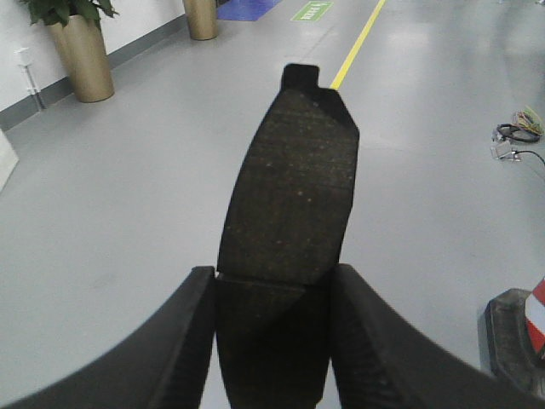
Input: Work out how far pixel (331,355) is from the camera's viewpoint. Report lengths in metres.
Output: 0.12 m
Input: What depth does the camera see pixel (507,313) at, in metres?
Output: 1.23 m
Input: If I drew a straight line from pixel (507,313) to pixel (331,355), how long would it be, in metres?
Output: 1.33 m
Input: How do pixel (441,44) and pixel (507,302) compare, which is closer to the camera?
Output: pixel (507,302)
